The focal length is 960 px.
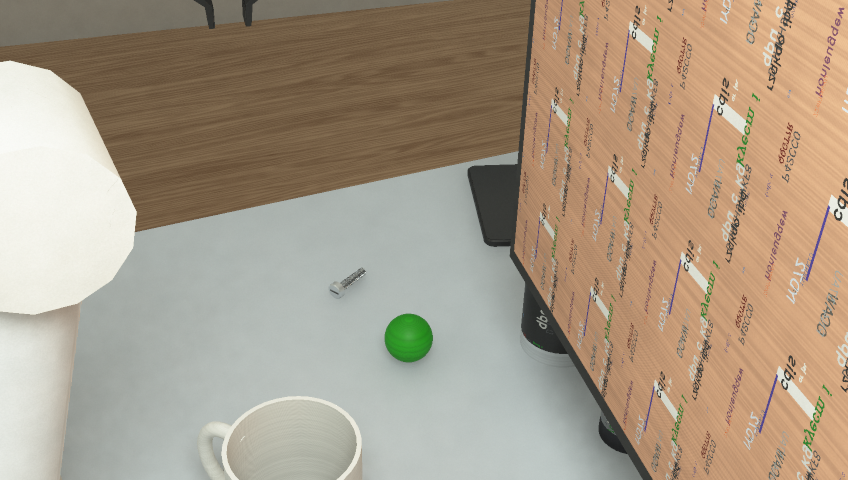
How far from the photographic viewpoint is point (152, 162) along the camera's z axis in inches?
103.96

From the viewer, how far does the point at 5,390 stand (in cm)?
40.8

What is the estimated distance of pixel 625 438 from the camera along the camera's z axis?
561mm

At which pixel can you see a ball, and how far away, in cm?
(408, 337), 77.1 cm

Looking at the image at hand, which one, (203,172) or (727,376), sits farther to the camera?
(203,172)

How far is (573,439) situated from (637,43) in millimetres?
354

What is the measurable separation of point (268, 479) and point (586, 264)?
10.37 inches

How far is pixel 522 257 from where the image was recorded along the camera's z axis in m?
0.691

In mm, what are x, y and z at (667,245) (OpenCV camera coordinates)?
(120, 3, 477)

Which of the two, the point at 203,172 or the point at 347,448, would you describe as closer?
the point at 347,448

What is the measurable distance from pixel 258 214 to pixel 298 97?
6.749 ft

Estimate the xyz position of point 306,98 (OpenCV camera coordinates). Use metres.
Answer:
(-0.362, -0.436, 2.971)

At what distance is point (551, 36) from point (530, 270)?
17.4cm

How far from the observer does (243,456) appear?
2.046 ft

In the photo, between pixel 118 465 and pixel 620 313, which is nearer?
pixel 620 313

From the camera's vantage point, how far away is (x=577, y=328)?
60.8 cm

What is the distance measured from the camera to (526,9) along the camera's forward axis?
359.8 cm

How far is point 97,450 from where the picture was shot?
28.03 inches
